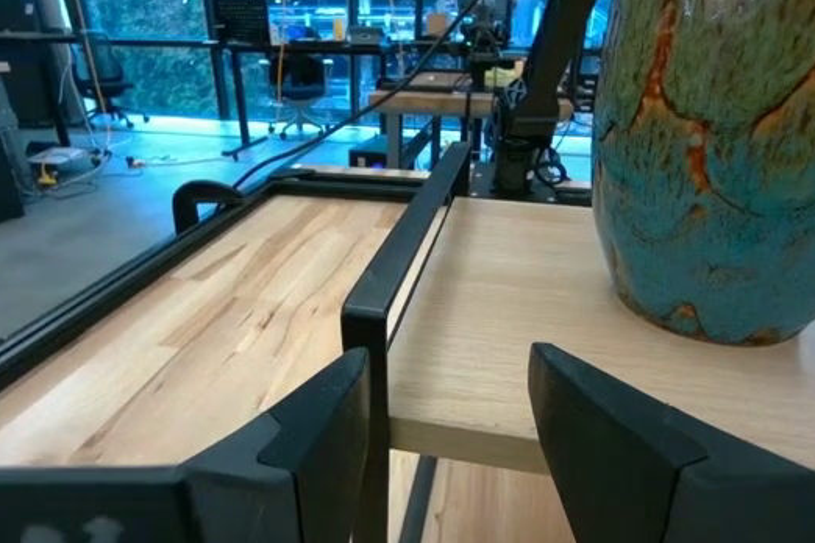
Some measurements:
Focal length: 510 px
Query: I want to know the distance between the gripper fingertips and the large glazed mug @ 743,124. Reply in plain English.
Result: The large glazed mug @ 743,124 lies roughly 0.092 m from the fingertips.
